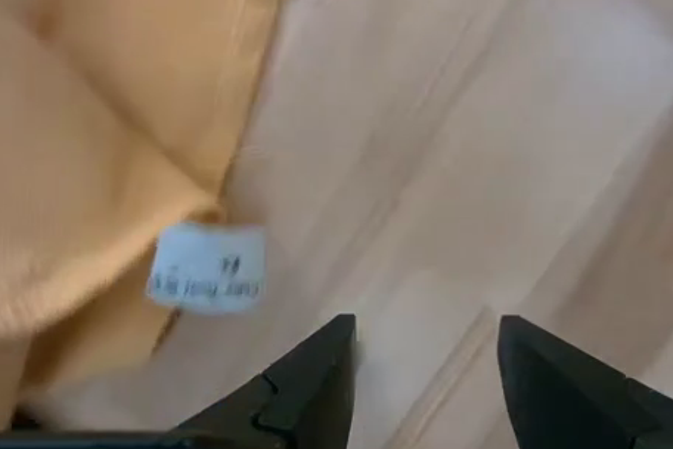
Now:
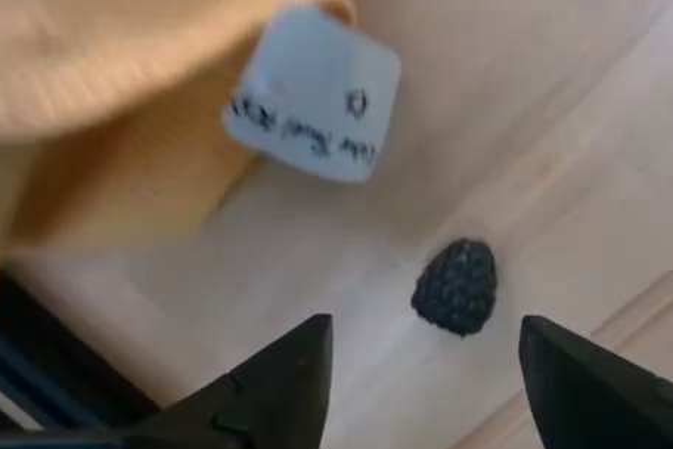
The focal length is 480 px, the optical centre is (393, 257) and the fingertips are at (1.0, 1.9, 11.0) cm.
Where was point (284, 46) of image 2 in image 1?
[173, 245]
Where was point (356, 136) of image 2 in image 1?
[235, 285]
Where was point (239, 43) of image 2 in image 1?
[147, 250]
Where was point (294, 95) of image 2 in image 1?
[187, 270]
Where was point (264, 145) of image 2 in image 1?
[176, 303]
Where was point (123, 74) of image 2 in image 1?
[79, 284]
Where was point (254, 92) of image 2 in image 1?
[161, 275]
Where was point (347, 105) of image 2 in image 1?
[224, 267]
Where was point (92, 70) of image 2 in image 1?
[61, 285]
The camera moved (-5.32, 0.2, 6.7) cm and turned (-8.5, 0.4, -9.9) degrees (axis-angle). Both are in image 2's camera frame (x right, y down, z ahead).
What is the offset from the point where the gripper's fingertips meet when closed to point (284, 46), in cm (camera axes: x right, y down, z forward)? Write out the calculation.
Match in image 1: (173, 245)
Lens distortion: small
Corrected for the turn = (173, 245) rotated by (8.5, -0.4, 9.9) degrees = (176, 134)
Shift in x = 176 − 284 = -108 px
Pixels from centre = 176 − 393 = -217 px
Depth = (focal length × move right − pixels from centre × move ahead) ÷ shift = (480 × (-5.32) − (-217) × 6.7) ÷ (-108) = (-2553.6 − (-1453.9)) ÷ (-108) = -1099.7 ÷ (-108) = 10.2 cm
Right of the camera = (x − centre x) × depth ÷ focal length = (284 − 393) × 10.2 ÷ 480 = -2.3 cm
Down from the camera = (y − centre y) × depth ÷ focal length = (46 − 257) × 10.2 ÷ 480 = -4.5 cm
From the fingertips = (right, down, depth) − fingertips = (-2.3, -4.5, 10.2) − (1.0, 1.9, 11.0) = (-3.3, -6.4, -0.8) cm
If I closed now, would that point be between the fingertips? no
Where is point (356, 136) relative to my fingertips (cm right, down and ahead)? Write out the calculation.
Match in image 1: (235, 285)
Lens distortion: small
Corrected for the turn = (235, 285) rotated by (8.5, -0.4, 9.9) degrees = (234, 186)
Shift in x = 234 − 356 = -122 px
Pixels from centre = 234 − 393 = -159 px
Depth = (focal length × move right − pixels from centre × move ahead) ÷ shift = (480 × (-5.32) − (-159) × 6.7) ÷ (-122) = (-2553.6 − (-1065.3)) ÷ (-122) = -1488.3 ÷ (-122) = 12.2 cm
Right of the camera = (x − centre x) × depth ÷ focal length = (356 − 393) × 12.2 ÷ 480 = -0.9 cm
Down from the camera = (y − centre y) × depth ÷ focal length = (136 − 257) × 12.2 ÷ 480 = -3.1 cm
From the fingertips = (right, down, depth) − fingertips = (-0.9, -3.1, 12.2) − (1.0, 1.9, 11.0) = (-1.9, -5.0, 1.2) cm
If I closed now, would that point be between the fingertips? no
